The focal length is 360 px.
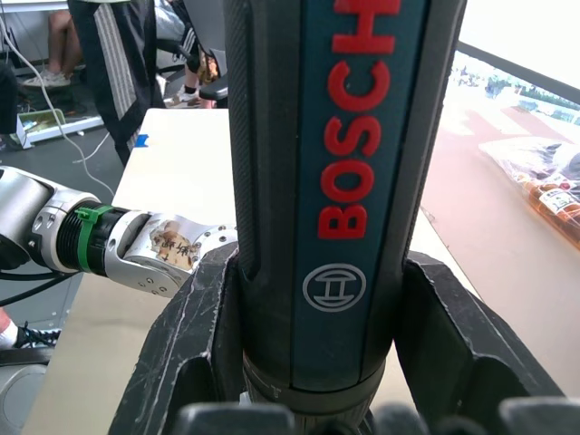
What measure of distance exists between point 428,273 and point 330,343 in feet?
0.081

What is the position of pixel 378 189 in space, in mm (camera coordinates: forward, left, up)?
(58, -15, 4)

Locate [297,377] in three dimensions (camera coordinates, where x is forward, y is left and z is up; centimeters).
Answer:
(7.7, -0.2, -3.6)

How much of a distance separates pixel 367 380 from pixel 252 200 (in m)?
0.052

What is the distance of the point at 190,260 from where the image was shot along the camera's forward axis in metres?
0.259

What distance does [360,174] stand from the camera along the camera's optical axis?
0.187ft

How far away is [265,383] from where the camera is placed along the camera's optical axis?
81mm

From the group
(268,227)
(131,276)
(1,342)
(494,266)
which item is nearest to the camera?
(268,227)

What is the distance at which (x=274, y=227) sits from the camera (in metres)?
0.061

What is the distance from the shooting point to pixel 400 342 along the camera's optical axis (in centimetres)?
8.1

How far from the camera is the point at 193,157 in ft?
1.790

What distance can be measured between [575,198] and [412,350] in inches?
19.48

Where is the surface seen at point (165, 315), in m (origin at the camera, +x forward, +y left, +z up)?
(0.063, 0.022, -0.018)

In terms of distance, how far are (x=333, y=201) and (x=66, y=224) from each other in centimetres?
27.8

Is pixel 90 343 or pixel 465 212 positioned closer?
pixel 90 343

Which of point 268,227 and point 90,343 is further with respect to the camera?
point 90,343

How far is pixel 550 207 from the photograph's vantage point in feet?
1.457

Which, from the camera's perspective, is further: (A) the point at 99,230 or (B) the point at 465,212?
(B) the point at 465,212

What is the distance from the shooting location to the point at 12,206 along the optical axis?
268 millimetres

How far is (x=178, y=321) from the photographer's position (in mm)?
61

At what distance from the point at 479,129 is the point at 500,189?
226mm

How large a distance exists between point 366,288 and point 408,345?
0.066 ft

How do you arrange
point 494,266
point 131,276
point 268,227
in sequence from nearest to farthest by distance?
point 268,227 → point 131,276 → point 494,266
